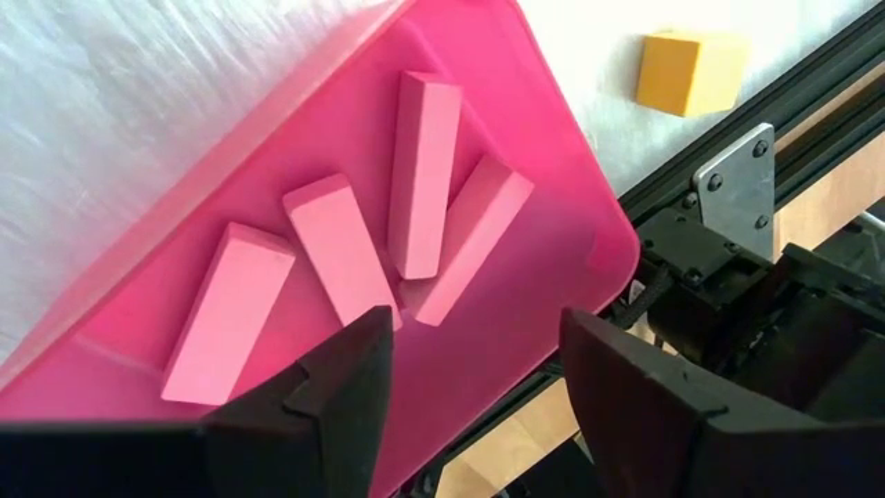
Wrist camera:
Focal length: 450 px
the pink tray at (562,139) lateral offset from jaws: right: 0.026 metres
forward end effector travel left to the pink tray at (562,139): 0.043 metres
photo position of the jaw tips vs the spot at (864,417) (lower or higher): higher
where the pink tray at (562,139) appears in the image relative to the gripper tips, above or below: above
